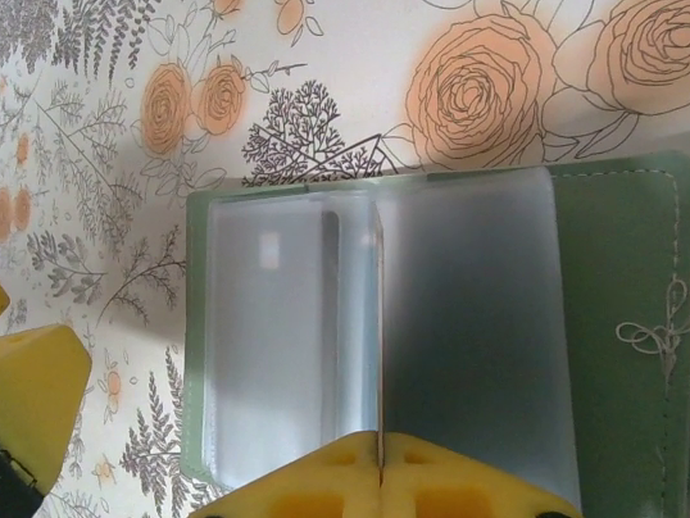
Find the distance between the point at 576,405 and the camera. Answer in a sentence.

The point at 576,405 sits 103 mm from the camera.

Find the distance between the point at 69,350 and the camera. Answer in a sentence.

The point at 69,350 sits 137 mm from the camera.

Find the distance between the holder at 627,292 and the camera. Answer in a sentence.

The holder at 627,292 sits 97 mm from the camera.

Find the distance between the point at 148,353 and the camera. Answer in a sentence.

The point at 148,353 sits 223 mm from the camera.

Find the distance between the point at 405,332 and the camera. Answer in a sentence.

The point at 405,332 sits 119 mm from the camera.

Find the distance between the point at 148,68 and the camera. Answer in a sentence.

The point at 148,68 sits 229 mm from the camera.

